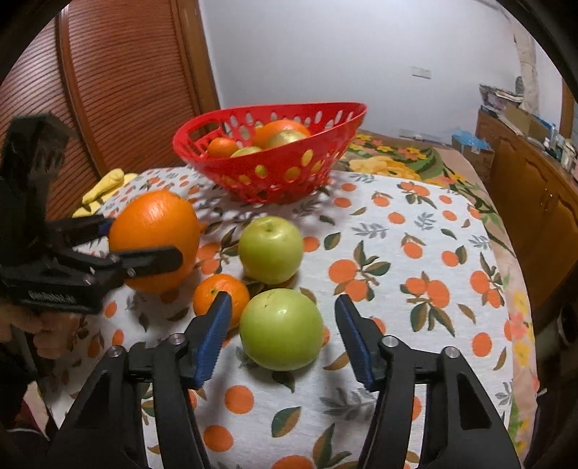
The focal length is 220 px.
farther target (the orange seen at <155, 231>, the green apple seen at <282, 334>)	orange
the orange-print cloth seen at <397, 252>/the small mandarin seen at <233, 286> closer to camera	small mandarin
depth of the spot at <236, 212> (centimetres)	27.0
